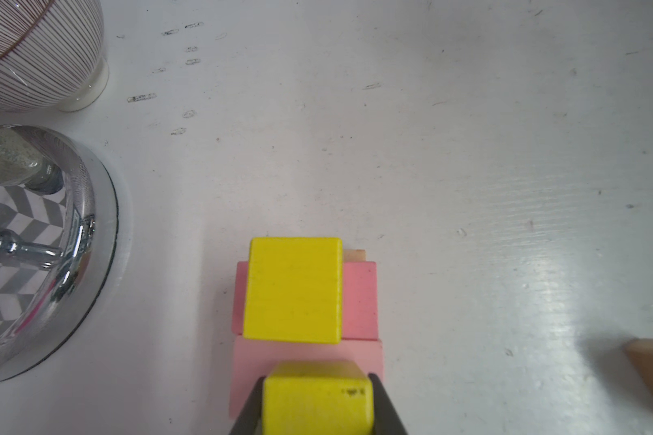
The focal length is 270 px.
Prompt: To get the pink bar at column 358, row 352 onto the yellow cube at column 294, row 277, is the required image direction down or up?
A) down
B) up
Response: B

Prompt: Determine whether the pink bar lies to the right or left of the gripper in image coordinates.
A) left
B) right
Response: B

